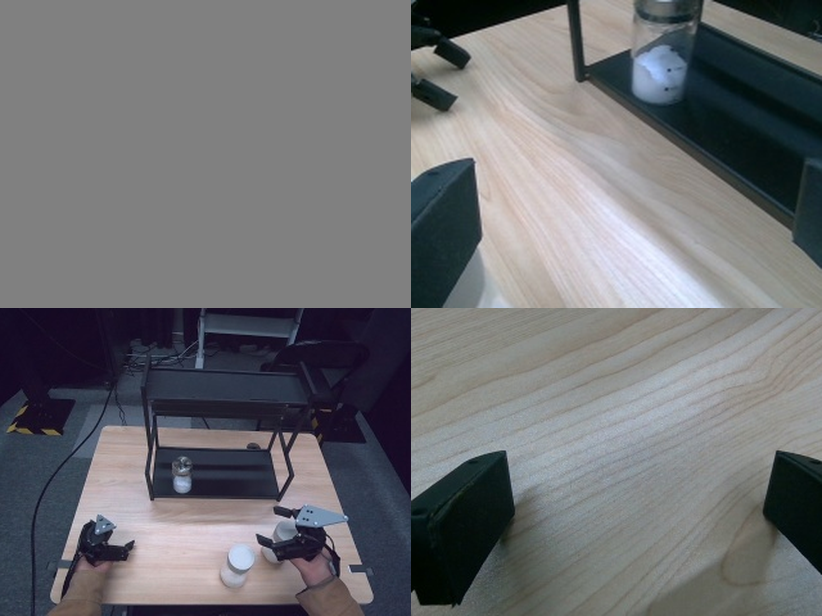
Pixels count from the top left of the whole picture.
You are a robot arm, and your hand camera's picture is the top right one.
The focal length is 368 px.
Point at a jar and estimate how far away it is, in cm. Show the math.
Pixel: (662, 39)
Opposite edges: (633, 37), (695, 41)
Size in the image = √((695 − 633)² + (41 − 37)²) = 62 px
Physical size ≈ 6.6 cm
Depth = focal length × physical size / size in the image = 368 × 6.6 / 62 = 39.2 cm
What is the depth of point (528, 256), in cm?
29.4
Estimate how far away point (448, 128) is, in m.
0.416
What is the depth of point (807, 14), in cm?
187.2
